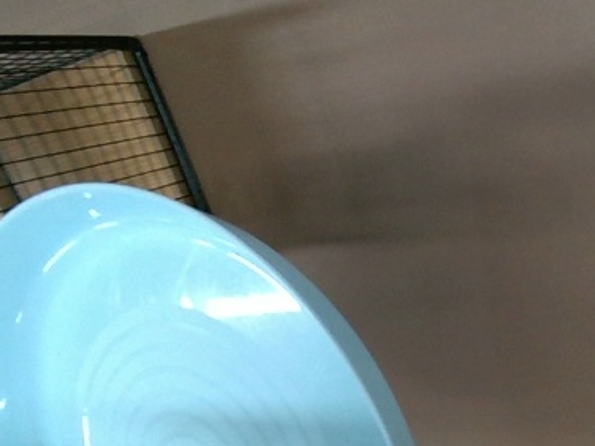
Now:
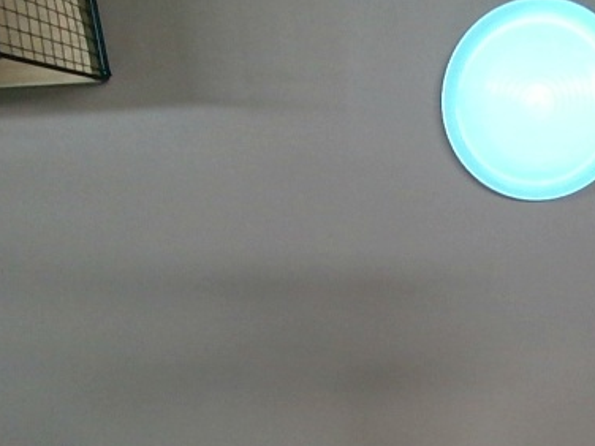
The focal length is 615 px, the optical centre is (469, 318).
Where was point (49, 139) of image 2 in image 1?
hidden
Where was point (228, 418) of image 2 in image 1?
out of view
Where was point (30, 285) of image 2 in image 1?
hidden
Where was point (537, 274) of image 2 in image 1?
out of view
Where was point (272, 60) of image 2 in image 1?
[379, 183]
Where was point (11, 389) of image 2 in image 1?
out of view
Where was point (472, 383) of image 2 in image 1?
out of view
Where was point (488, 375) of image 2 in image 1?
out of view
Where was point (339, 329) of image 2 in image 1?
out of view
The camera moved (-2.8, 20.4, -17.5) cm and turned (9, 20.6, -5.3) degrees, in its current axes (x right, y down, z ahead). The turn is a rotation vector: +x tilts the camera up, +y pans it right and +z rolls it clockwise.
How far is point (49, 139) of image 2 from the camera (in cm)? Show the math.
In image 1: hidden, so can't triangulate
Depth by eye ≈ 60.7 cm
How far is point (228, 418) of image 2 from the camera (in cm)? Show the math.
In image 1: out of view, so can't triangulate
Depth by eye ≈ 68.5 cm
